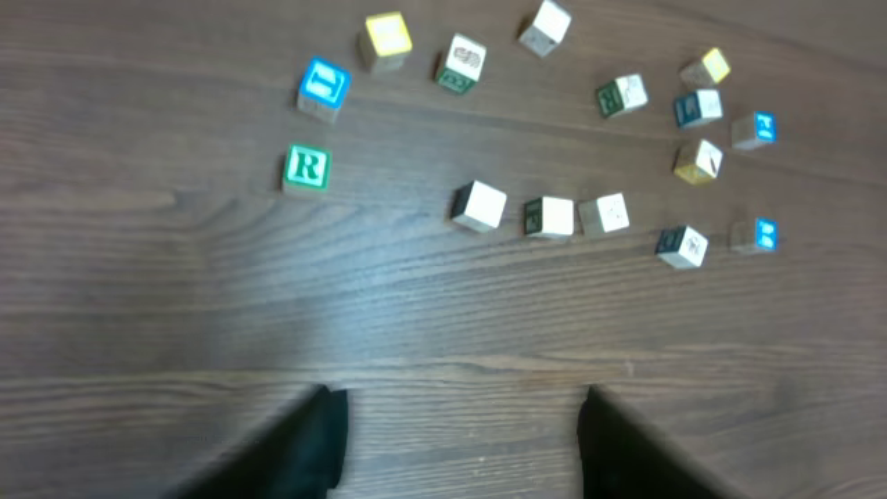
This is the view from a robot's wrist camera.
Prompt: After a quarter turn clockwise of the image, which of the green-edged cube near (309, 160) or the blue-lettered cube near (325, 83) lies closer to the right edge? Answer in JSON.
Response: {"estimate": "the blue-lettered cube"}

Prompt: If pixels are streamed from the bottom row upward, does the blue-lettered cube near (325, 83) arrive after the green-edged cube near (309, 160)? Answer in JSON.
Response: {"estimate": "yes"}

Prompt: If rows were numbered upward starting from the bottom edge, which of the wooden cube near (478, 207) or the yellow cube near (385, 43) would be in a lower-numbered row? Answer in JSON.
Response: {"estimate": "the wooden cube"}

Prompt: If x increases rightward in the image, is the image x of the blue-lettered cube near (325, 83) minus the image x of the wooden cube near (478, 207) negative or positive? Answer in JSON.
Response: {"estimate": "negative"}

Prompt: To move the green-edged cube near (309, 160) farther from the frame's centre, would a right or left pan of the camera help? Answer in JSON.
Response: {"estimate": "right"}

